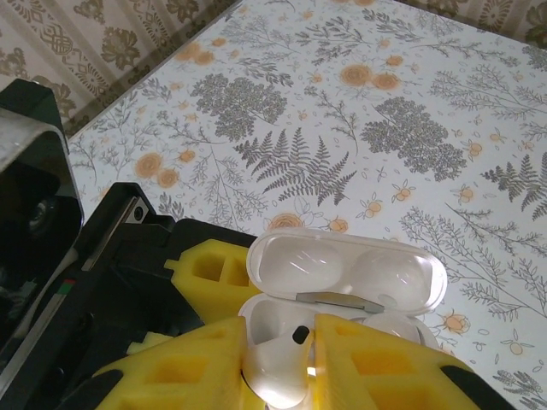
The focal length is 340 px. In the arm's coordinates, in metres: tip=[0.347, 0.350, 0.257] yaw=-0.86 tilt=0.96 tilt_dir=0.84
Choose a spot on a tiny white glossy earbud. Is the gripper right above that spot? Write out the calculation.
Tiny white glossy earbud: at (272, 380)
Going straight down, the gripper lands at: (280, 331)
Error right in the image ≈ -0.001 m
Error up in the image ≈ -0.012 m
Image right, in the arm's axes = (cos(yaw), sin(yaw)) = (cos(-0.86), sin(-0.86)) = (0.652, -0.758)
Image up, in the arm's axes = (-sin(yaw), cos(yaw)) = (0.758, 0.652)
Move = error right * image right + error up * image up = -0.001 * (0.652, -0.758) + (-0.012) * (0.758, 0.652) = (-0.010, -0.007) m
Goal = tip + move = (0.347, 0.350) + (-0.010, -0.007) = (0.337, 0.343) m
Distance to move = sqrt((-0.010)^2 + (-0.007)^2) = 0.012 m
Lined up (within 0.02 m)? 0.012 < 0.02, so yes
